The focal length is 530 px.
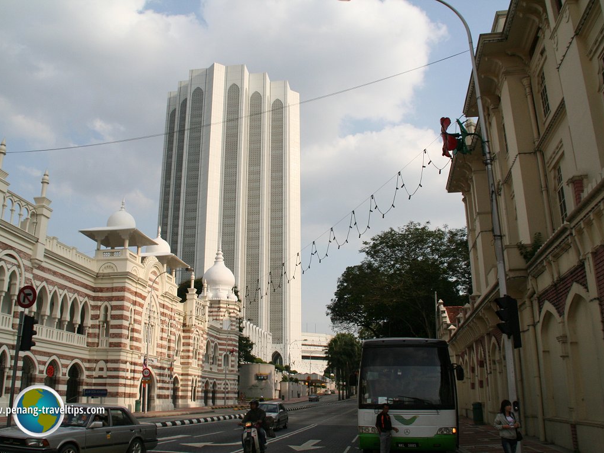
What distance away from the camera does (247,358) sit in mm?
79691

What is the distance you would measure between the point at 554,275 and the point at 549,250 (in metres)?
0.75

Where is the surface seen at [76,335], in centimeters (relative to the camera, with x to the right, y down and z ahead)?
(-1359, 658, 3159)

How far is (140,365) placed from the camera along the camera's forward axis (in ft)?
119

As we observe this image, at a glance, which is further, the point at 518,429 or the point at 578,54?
the point at 578,54

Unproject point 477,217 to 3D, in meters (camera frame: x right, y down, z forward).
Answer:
(8.42, -0.45, 25.25)

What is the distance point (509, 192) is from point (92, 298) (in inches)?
1024

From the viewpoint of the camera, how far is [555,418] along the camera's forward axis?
48.2 feet

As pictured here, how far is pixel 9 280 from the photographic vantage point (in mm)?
25365

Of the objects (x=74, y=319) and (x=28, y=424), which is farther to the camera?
(x=74, y=319)

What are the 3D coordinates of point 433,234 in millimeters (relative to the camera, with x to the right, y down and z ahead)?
(10161, 597, 40857)

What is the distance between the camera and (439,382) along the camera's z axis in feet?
42.2

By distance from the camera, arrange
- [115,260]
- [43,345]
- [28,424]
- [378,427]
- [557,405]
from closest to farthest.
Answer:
[28,424] → [378,427] → [557,405] → [43,345] → [115,260]

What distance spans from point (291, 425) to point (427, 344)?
15.7 meters

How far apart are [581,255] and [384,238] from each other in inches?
1167

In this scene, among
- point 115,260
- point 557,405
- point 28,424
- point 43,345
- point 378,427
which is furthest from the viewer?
point 115,260

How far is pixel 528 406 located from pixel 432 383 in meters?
6.36

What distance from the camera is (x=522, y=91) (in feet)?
60.1

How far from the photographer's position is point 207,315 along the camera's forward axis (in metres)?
53.2

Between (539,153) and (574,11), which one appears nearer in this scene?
(574,11)

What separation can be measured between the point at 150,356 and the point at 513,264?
2908cm

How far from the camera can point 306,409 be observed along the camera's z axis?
52191 mm

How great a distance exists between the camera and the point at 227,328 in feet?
195
